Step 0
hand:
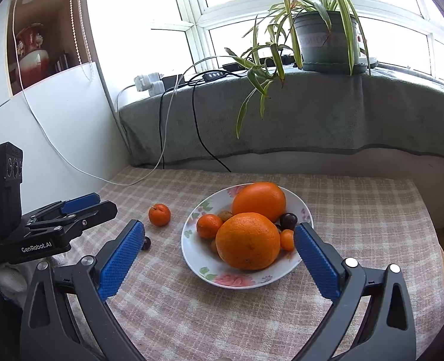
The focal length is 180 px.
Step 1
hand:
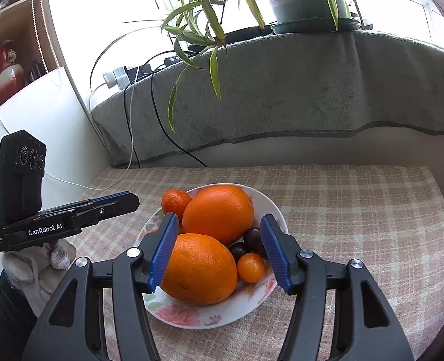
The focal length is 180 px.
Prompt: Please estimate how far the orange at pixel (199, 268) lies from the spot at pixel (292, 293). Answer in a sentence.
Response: A straight line from the orange at pixel (199, 268) to the spot at pixel (292, 293) would be 0.074 meters long.

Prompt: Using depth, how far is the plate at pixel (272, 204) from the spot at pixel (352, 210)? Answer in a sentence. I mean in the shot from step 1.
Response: The plate at pixel (272, 204) and the spot at pixel (352, 210) sit about 0.105 meters from each other.

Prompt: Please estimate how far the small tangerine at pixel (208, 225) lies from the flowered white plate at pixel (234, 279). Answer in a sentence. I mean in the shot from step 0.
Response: The segment joining the small tangerine at pixel (208, 225) and the flowered white plate at pixel (234, 279) has a length of 0.080 meters.

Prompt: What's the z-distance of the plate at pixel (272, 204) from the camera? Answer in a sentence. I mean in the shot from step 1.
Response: The depth of the plate at pixel (272, 204) is 0.188 meters.

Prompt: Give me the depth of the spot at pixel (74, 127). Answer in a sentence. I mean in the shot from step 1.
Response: Along the camera's viewing axis, the spot at pixel (74, 127) is 0.408 meters out.

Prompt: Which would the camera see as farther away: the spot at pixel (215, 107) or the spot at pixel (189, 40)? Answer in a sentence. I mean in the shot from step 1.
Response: Out of the spot at pixel (215, 107) and the spot at pixel (189, 40), the one further from the camera is the spot at pixel (215, 107).

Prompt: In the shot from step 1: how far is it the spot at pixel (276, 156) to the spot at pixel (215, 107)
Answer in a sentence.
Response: A string stretched from the spot at pixel (276, 156) to the spot at pixel (215, 107) would measure 0.133 meters.

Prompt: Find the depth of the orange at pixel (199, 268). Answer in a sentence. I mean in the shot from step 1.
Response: The camera sees the orange at pixel (199, 268) at a depth of 0.119 meters.

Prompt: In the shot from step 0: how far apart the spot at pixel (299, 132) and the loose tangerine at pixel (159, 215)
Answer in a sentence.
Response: In the real scene, the spot at pixel (299, 132) and the loose tangerine at pixel (159, 215) are separated by 0.303 meters, point to point.

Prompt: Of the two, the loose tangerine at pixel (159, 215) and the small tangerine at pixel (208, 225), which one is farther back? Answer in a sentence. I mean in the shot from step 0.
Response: Of the two, the loose tangerine at pixel (159, 215) and the small tangerine at pixel (208, 225), the farther is the loose tangerine.

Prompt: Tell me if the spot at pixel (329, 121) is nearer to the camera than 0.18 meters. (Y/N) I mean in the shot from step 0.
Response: N

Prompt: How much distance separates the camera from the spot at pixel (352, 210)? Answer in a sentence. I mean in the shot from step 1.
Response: The spot at pixel (352, 210) appears at a camera distance of 0.178 meters.

